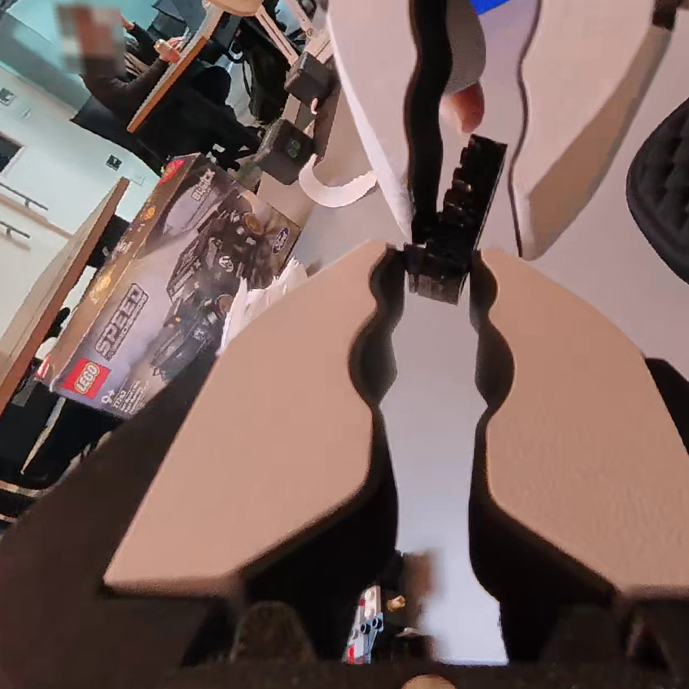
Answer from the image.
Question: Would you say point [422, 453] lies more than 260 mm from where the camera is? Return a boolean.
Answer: True

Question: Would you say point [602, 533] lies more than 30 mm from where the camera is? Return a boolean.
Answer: True

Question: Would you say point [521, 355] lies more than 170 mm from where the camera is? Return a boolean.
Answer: False

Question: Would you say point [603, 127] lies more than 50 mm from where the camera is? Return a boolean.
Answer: True

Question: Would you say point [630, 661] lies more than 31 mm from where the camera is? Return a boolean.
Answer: True

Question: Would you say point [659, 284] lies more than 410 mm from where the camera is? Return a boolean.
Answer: False

